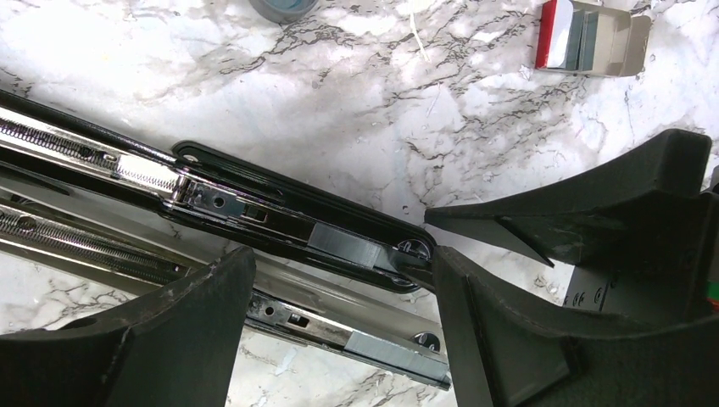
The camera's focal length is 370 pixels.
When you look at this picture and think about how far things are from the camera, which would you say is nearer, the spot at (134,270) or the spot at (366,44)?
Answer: The spot at (134,270).
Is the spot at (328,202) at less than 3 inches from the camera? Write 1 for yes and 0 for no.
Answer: 0
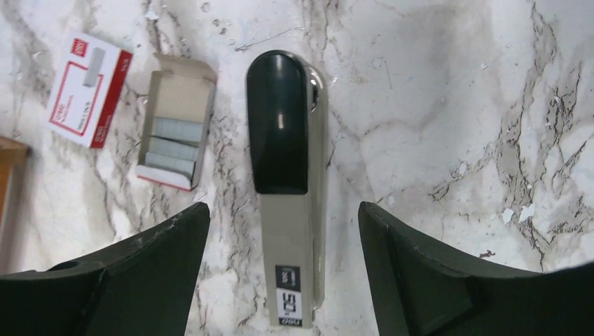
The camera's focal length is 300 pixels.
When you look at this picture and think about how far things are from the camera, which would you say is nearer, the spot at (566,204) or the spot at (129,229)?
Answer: The spot at (566,204).
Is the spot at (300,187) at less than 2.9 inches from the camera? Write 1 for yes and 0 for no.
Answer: 0
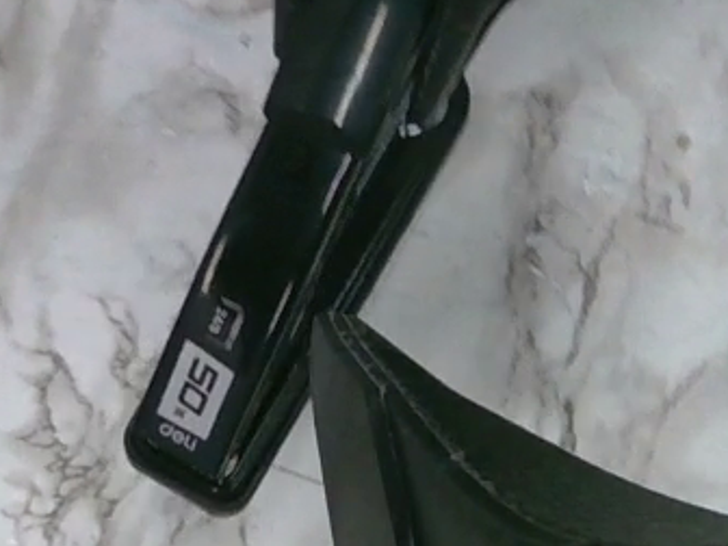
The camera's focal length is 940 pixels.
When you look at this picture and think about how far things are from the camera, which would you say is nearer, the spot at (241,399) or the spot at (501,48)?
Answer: The spot at (241,399).
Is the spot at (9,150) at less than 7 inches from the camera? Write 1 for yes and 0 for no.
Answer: 0
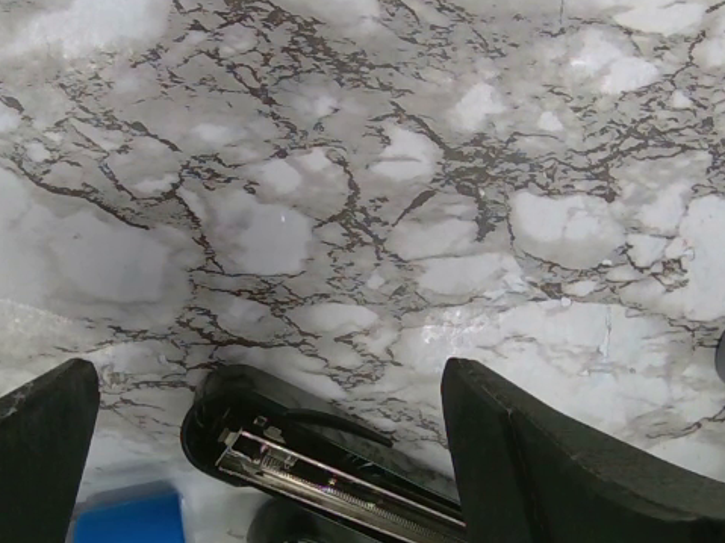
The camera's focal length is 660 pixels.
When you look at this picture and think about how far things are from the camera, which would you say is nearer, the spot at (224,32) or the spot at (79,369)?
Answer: The spot at (79,369).
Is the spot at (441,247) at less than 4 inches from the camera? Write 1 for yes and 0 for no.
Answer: 0
